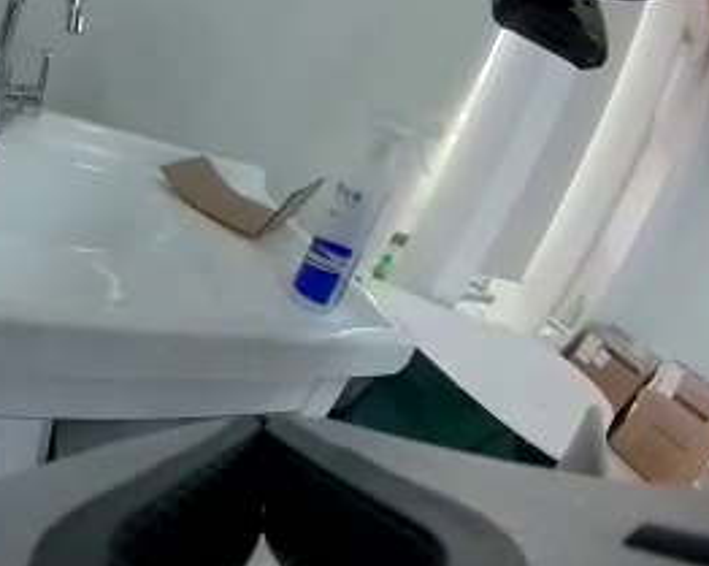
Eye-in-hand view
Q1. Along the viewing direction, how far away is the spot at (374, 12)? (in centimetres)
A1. 95.7 cm.

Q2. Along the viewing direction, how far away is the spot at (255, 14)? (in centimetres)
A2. 78.5 cm.

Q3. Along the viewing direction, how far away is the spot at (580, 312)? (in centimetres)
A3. 273.2 cm.

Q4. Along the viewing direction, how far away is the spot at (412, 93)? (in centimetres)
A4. 118.3 cm.

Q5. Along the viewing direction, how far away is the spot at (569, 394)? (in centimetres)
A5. 125.3 cm.

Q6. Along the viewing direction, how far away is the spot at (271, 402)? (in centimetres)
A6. 47.1 cm.

